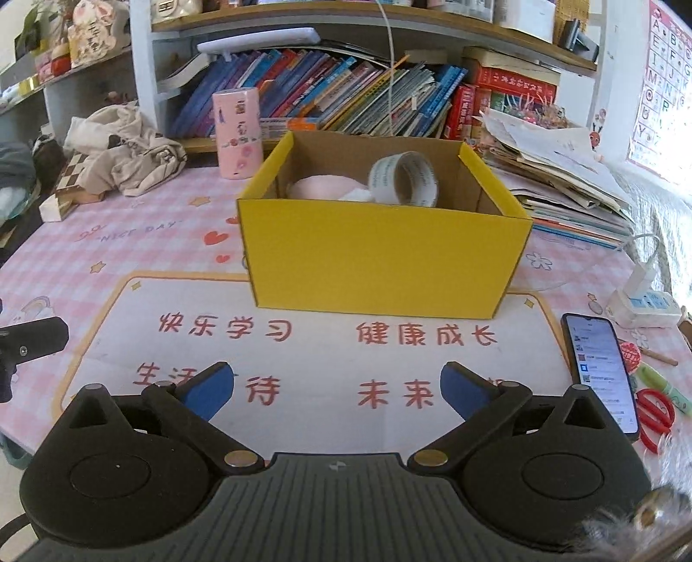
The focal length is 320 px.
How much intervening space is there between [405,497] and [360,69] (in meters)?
0.697

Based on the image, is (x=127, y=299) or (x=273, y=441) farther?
(x=127, y=299)

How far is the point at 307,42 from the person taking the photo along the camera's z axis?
1.627ft

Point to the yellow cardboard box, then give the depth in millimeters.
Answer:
(385, 260), 264 millimeters

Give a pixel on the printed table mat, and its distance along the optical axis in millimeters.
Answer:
(302,359), 272 millimeters

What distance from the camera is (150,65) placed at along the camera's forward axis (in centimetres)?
45.6

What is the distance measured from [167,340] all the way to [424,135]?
0.629 m

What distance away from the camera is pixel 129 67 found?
0.673 meters

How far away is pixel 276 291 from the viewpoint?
299mm

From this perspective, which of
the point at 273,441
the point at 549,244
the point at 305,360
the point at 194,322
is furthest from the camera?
the point at 549,244

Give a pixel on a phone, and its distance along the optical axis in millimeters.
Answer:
(599,368), 241 millimeters

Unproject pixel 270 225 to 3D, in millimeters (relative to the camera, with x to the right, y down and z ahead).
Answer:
(-50, -50, 249)

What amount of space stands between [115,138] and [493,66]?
780 millimetres

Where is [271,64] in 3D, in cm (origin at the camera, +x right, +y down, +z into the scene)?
(-12.8, -46.2, 54.3)

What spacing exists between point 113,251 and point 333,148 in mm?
344

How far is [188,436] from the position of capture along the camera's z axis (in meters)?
0.063

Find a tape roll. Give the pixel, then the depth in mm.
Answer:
(404, 180), 427 mm

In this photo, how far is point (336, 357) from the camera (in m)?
0.275

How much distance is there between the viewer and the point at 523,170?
46.1 cm

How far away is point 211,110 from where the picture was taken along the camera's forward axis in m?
0.606

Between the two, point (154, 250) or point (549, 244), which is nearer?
point (154, 250)
